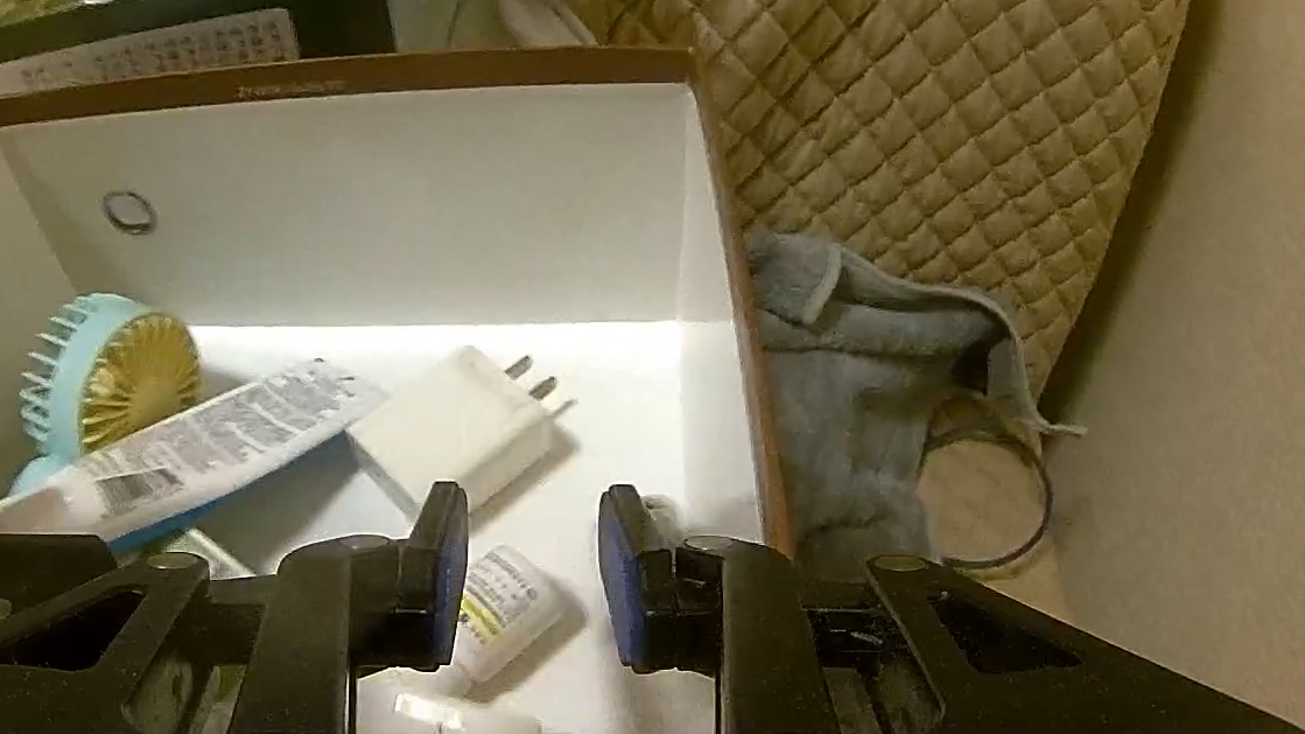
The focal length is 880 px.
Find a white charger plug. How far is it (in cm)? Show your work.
Pixel: (465, 424)
Opposite edges: (386, 488), (520, 386)
Span in the image = √((520 - 386)² + (488 - 386)²) = 168 px
True span ≈ 5.2 cm
Depth = focal length · true span / span in the image = 880 · 5.2 / 168 = 27.2 cm
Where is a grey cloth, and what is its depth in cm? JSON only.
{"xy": [862, 389], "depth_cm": 56.3}
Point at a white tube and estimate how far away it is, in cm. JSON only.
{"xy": [209, 441], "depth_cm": 25.9}
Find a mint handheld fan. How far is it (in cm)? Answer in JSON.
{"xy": [116, 371], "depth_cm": 25.1}
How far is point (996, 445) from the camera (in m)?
0.630
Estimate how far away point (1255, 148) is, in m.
0.433
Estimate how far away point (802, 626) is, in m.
0.076
